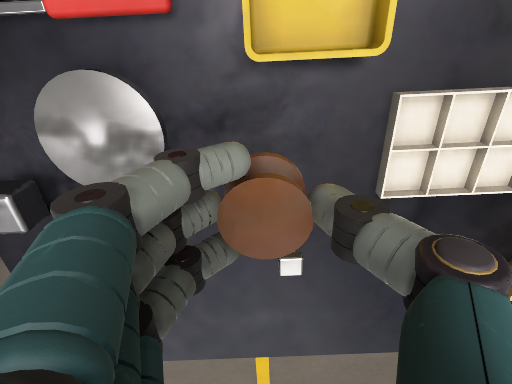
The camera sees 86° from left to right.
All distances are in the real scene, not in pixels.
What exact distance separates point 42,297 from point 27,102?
0.45 m

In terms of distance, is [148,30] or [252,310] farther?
[252,310]

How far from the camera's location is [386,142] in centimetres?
41.7

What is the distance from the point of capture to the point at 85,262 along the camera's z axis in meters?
0.08

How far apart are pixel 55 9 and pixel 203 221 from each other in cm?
33.7

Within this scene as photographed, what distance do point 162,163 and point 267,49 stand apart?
28.3 centimetres

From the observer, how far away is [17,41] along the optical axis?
0.36m

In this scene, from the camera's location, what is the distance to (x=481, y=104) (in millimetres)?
397

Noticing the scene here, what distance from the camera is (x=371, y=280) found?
0.56m

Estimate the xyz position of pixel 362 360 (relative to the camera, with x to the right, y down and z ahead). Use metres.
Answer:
(0.819, 1.296, 2.122)

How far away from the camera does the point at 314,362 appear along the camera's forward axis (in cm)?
212.7

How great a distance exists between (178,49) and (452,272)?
37.9cm

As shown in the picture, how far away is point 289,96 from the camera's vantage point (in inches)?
15.41

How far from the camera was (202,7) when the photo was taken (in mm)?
341

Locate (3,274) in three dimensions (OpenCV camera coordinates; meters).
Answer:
(-1.529, 0.499, 1.670)

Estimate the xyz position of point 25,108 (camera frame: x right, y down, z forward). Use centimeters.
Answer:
(-33.0, -12.0, 39.5)

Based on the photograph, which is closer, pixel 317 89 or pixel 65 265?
pixel 65 265

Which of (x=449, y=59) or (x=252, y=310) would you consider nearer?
(x=449, y=59)

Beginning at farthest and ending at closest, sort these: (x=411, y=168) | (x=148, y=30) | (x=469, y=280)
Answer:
(x=411, y=168), (x=148, y=30), (x=469, y=280)

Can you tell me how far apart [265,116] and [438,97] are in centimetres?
24.6

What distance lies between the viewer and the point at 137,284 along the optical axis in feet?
0.45

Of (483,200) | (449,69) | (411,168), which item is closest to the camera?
(449,69)

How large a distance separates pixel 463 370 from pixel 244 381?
8.621 ft
